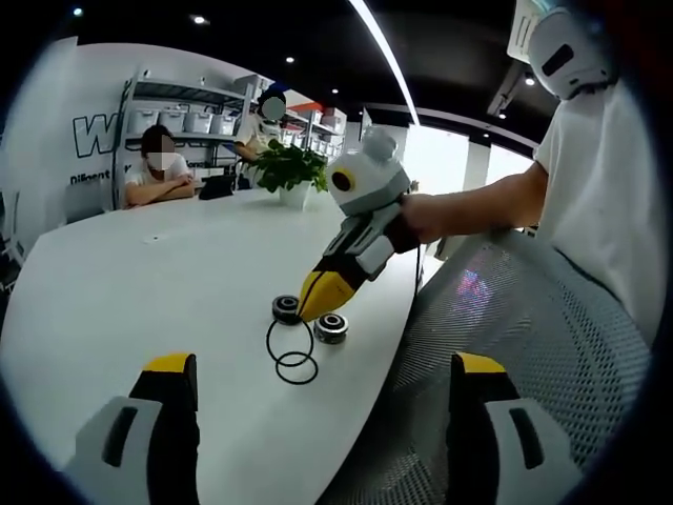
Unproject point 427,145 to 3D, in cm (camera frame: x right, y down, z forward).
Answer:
(253.2, -293.9, 500.0)

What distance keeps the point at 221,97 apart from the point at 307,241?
2689 millimetres

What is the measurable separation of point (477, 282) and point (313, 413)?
0.818ft

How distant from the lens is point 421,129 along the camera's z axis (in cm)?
494.6

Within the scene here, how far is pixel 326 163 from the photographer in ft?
3.157

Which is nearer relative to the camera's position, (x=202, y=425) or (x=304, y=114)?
(x=202, y=425)

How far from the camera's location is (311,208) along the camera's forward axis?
1.011 metres

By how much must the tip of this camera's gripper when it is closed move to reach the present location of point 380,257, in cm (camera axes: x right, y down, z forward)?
(3.7, -5.8, 7.0)

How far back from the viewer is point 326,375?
20.6 cm

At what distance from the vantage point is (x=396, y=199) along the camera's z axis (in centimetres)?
20.7

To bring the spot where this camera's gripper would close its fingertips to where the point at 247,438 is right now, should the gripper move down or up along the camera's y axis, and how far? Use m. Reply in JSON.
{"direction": "down", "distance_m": 0.087}

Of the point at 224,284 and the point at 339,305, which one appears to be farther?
the point at 224,284

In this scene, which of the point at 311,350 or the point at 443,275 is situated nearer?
the point at 311,350

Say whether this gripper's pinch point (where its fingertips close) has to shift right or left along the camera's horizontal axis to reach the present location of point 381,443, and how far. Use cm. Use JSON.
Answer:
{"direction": "right", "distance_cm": 4.0}

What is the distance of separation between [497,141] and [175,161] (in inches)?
260.54

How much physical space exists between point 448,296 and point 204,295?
36.5 cm

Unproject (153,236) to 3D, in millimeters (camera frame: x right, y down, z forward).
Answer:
(-480, -54, 453)

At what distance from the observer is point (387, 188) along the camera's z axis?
0.635 feet

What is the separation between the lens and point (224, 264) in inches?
15.27

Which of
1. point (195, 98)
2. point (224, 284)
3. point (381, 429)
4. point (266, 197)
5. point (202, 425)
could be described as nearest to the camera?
point (202, 425)

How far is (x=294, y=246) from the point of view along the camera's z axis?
0.530 meters

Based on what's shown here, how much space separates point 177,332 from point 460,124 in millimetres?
6323

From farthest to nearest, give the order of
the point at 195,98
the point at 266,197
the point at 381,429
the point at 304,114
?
1. the point at 304,114
2. the point at 195,98
3. the point at 266,197
4. the point at 381,429

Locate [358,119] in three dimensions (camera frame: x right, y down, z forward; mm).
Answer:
(719, -3790, 5300)

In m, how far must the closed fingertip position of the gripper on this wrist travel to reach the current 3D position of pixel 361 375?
0.120

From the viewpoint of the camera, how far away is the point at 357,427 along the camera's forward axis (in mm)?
151

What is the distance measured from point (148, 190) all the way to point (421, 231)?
3.778 ft
